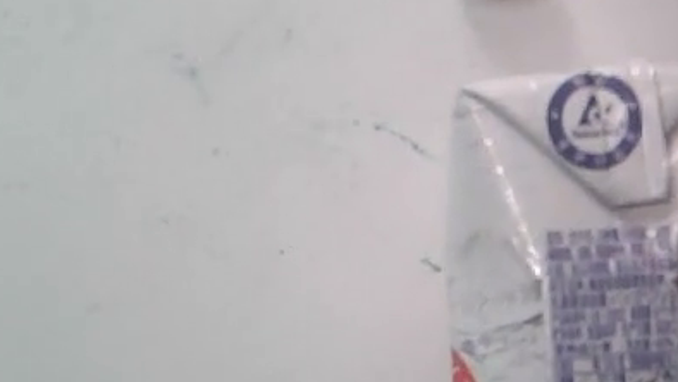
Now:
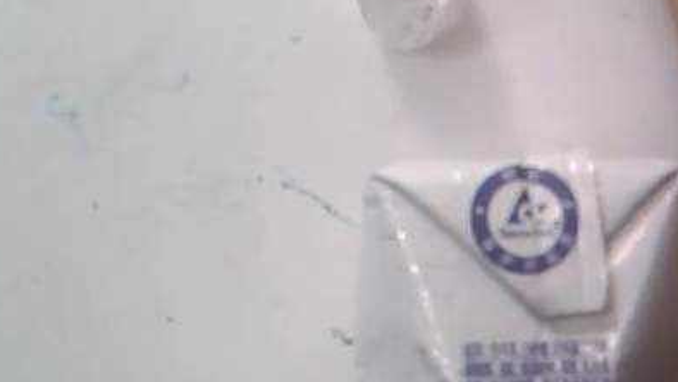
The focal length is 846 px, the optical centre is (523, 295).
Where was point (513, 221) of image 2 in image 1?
[584, 122]
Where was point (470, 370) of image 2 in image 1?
[553, 255]
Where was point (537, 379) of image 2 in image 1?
[611, 260]
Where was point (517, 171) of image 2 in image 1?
[586, 78]
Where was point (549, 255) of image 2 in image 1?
[616, 151]
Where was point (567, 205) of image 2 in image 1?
[630, 106]
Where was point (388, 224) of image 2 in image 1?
[475, 132]
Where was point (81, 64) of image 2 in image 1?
[200, 27]
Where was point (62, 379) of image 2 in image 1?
[196, 304]
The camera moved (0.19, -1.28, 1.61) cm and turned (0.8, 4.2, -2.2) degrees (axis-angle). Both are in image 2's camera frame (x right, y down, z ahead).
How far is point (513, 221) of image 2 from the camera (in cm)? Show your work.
In image 1: (584, 122)
Lens distortion: small
Without the rotation = (584, 122) rotated by (-0.8, -4.2, 2.2) degrees = (528, 136)
Shift in y = 136 - 221 = -85 px
Pixels from centre = 136 - 295 = -159 px
Depth = (focal length * move down - pixels from centre * move ahead) / shift = (846 * (-1.28) - (-159) * 1.61) / (-85) = (-1082.88 - (-255.99)) / (-85) = -826.89 / (-85) = 9.7 cm
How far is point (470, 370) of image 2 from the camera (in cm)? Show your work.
In image 1: (553, 255)
Lens distortion: small
Without the rotation = (553, 255) rotated by (-0.8, -4.2, 2.2) degrees = (492, 267)
Shift in y = 267 - 370 = -103 px
Pixels from centre = 267 - 295 = -28 px
Depth = (focal length * move down - pixels from centre * move ahead) / shift = (846 * (-1.28) - (-28) * 1.61) / (-103) = (-1082.88 - (-45.08)) / (-103) = -1037.8 / (-103) = 10.1 cm
